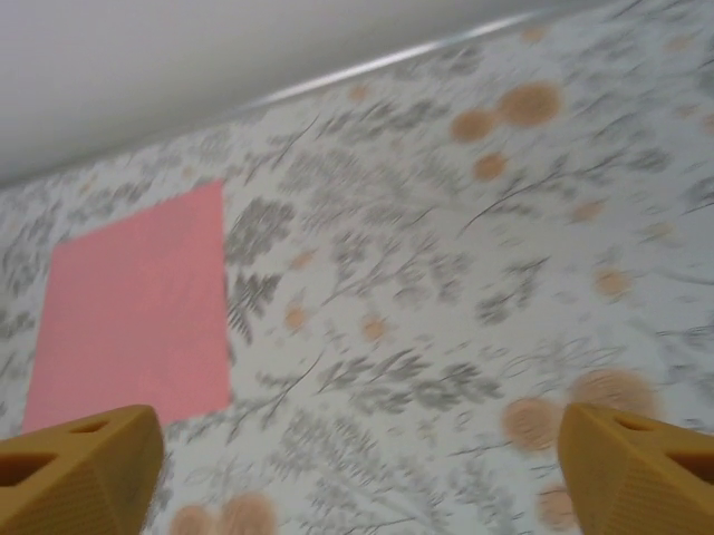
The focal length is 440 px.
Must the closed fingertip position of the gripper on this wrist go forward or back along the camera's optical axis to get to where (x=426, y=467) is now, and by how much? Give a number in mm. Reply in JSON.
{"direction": "forward", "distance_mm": 145}

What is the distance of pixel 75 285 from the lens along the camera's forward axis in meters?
0.394

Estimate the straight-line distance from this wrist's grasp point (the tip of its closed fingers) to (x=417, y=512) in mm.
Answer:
171

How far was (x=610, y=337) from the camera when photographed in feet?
0.762

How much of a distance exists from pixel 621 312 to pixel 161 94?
42.9 centimetres

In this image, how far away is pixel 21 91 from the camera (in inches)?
16.34

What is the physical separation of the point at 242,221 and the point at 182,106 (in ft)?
0.562

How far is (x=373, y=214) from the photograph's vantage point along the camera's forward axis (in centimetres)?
31.4

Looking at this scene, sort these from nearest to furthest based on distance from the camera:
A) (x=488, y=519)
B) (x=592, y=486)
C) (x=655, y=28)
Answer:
(x=592, y=486) < (x=488, y=519) < (x=655, y=28)

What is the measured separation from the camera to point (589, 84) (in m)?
0.295

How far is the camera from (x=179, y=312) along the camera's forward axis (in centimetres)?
34.1

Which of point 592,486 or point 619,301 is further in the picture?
point 619,301

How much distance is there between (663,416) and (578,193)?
0.432 feet

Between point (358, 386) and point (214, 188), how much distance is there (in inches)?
8.57

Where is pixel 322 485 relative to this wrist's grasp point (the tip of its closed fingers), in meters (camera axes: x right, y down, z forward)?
(-0.021, 0.093, 0.160)

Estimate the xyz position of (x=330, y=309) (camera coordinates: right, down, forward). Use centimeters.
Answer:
(-1.8, 2.9, 29.7)

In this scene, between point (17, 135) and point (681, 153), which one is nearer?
point (681, 153)

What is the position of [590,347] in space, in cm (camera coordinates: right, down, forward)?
(12.5, 4.3, 23.4)

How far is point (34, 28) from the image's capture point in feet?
1.168

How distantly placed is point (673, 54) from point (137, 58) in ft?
1.362

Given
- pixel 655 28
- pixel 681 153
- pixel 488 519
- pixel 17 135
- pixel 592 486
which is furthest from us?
pixel 17 135

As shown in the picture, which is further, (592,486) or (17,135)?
(17,135)

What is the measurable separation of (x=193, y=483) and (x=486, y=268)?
0.232 metres

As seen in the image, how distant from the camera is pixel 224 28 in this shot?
36.3 cm

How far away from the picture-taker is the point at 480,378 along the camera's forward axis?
0.247m

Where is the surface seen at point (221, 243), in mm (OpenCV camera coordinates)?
(-110, -19, 353)

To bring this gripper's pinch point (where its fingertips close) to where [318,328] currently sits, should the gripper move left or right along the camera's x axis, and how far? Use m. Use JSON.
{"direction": "left", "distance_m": 0.027}
